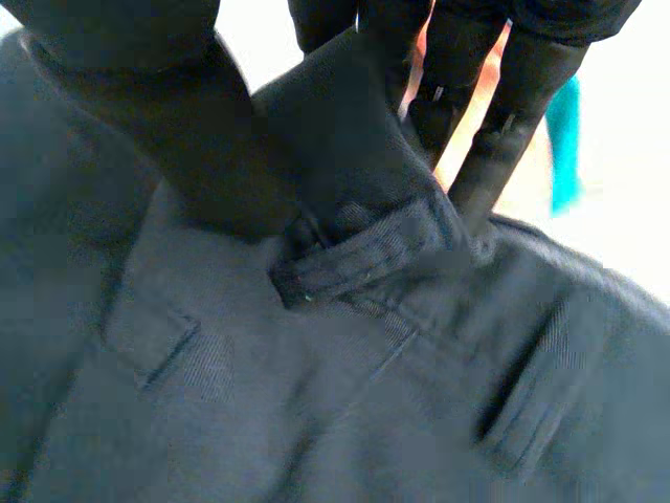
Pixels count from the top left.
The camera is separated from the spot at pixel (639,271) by 0.67 meters.
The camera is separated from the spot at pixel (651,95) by 0.69 meters.
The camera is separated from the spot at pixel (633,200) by 0.74 meters.
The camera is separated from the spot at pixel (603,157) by 0.77 meters.
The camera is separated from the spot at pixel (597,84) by 0.69 meters.
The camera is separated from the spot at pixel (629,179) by 0.77 meters.
